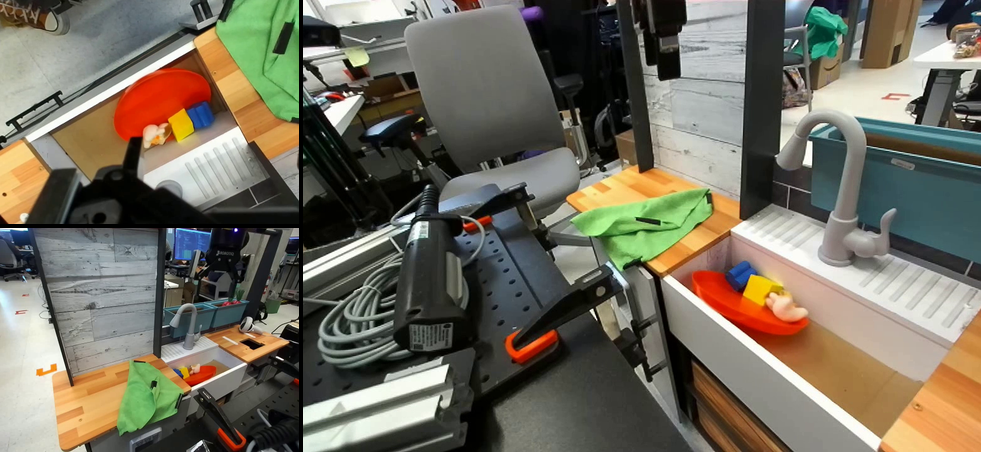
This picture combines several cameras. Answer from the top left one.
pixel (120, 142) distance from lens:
23.5 inches
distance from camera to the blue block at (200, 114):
20.6 inches
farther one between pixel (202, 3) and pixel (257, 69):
pixel (202, 3)
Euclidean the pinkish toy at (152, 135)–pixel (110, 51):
22.7 inches
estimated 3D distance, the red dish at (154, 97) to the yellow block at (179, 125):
2.9 inches
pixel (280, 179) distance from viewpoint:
14.6 inches
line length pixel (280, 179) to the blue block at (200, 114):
7.5 inches
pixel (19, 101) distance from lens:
44.0 inches
